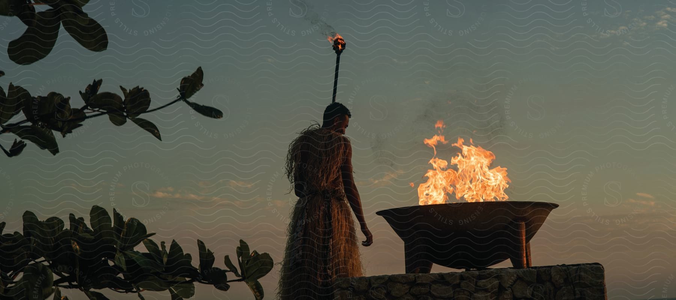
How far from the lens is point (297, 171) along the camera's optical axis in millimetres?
5098

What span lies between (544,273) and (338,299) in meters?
1.75

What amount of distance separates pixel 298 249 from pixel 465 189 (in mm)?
1741

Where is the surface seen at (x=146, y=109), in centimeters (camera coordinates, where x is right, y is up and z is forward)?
(-95, 20, 261)

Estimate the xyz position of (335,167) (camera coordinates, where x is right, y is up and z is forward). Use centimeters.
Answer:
(-3, -16, 494)

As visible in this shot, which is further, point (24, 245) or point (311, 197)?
point (311, 197)

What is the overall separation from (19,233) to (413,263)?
3.28 metres

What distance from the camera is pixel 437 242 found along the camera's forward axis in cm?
489

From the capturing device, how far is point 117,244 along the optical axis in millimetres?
2797

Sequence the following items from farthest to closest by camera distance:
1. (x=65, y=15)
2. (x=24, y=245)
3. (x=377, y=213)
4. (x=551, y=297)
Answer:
1. (x=377, y=213)
2. (x=551, y=297)
3. (x=24, y=245)
4. (x=65, y=15)

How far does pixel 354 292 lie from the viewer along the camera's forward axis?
14.8 feet

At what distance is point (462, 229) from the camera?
480 centimetres

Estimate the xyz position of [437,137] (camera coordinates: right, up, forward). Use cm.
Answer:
(105, 13, 553)

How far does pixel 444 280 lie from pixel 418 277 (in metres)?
0.21

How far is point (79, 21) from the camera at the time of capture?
7.48 ft

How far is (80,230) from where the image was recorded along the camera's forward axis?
286cm

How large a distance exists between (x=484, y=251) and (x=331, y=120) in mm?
1897

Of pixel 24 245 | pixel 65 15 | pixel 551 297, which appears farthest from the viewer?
pixel 551 297

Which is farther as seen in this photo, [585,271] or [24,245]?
[585,271]

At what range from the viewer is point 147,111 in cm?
260

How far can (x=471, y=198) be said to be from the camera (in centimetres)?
507

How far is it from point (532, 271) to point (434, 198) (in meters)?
1.18
